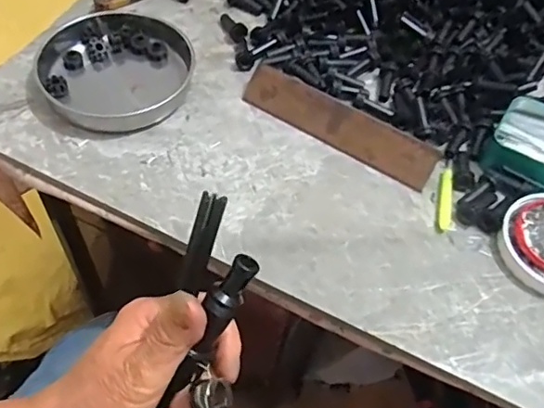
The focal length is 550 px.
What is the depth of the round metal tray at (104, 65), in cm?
50.7
